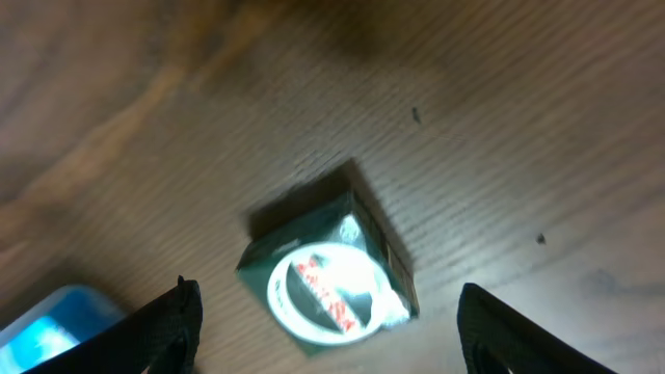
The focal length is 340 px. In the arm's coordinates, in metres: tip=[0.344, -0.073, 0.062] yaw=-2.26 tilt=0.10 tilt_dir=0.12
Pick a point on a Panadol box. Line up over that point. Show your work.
Panadol box: pixel (322, 269)
Going straight down, the gripper lands at: (338, 229)
Gap right in the picture ≈ -0.006 m
Gap up in the picture ≈ -0.019 m
Picture right, in the arm's axes = (cos(yaw), sin(yaw)) = (cos(-2.26), sin(-2.26)) = (-0.636, -0.772)
Picture up, in the arm's axes = (-sin(yaw), cos(yaw)) = (0.772, -0.636)
Move = gap right · picture right + gap up · picture up = -0.006 · (-0.636, -0.772) + (-0.019) · (0.772, -0.636) = (-0.011, 0.017) m
New position = tip + move = (0.344, -0.073) + (-0.011, 0.017) = (0.333, -0.056) m
Length of the move = √((-0.011)² + 0.017²) = 0.02025 m
Lined up to begin with (within 0.02 m)? 0.02025 ≥ 0.02, so no
